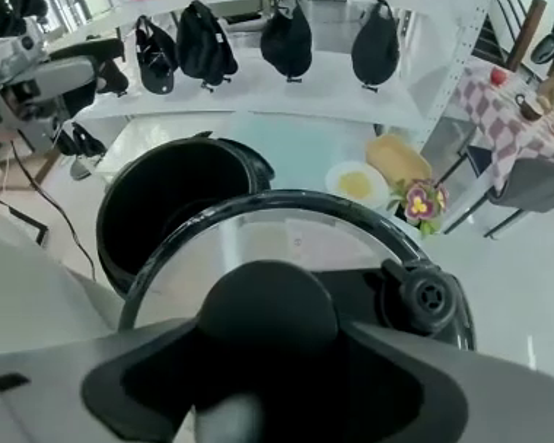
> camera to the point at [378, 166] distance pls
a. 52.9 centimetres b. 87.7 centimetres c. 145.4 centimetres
a
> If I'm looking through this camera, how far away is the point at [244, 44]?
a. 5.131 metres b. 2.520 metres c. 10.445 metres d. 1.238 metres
d
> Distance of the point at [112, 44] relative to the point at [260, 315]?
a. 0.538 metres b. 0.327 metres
b
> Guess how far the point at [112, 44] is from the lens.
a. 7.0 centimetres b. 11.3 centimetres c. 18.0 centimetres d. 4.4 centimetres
c
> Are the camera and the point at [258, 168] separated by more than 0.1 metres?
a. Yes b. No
a
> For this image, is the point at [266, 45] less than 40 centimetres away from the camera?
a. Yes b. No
b
